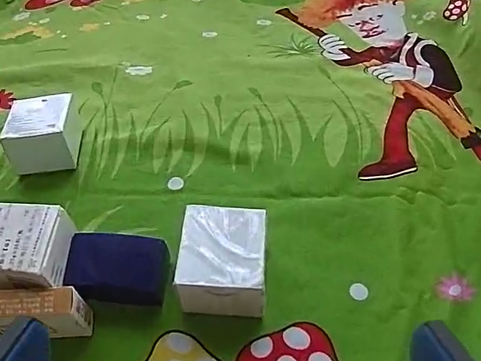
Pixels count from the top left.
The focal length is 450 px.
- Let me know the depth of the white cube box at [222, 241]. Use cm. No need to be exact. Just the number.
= 21
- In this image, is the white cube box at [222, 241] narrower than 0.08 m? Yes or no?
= Yes.
